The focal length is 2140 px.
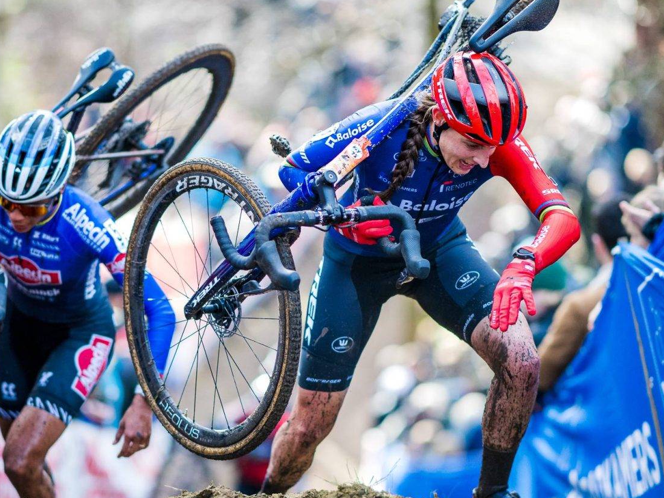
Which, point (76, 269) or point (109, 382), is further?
point (109, 382)

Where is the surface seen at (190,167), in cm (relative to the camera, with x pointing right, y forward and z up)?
(-74, 1110, 42)

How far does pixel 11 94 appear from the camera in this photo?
150ft

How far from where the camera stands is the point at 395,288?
37.1 ft

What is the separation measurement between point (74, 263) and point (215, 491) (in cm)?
206

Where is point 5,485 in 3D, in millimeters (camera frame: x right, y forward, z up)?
(-2871, 18815, -2082)

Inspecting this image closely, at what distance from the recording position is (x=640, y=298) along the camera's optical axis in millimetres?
14275

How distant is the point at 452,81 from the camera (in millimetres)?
9882

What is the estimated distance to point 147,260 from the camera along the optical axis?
476 inches

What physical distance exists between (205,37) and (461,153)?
56.5m

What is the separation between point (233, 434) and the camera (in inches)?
410

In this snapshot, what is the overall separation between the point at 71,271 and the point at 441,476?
5941mm

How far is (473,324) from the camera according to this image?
1082cm

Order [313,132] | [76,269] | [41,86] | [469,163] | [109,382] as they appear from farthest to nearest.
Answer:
[41,86]
[313,132]
[109,382]
[76,269]
[469,163]

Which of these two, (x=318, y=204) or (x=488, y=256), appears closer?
(x=318, y=204)

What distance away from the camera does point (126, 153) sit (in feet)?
45.9

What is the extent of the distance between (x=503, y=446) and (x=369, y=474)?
32.1ft

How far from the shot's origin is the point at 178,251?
2556 cm

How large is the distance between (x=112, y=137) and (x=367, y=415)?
15.5m

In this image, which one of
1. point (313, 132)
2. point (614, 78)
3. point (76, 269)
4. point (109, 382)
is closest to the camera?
point (76, 269)

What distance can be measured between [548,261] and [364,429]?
19.5 metres

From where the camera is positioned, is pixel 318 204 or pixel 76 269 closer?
pixel 318 204

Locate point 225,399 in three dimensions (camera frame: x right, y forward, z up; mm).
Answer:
(-1375, 27710, -1950)
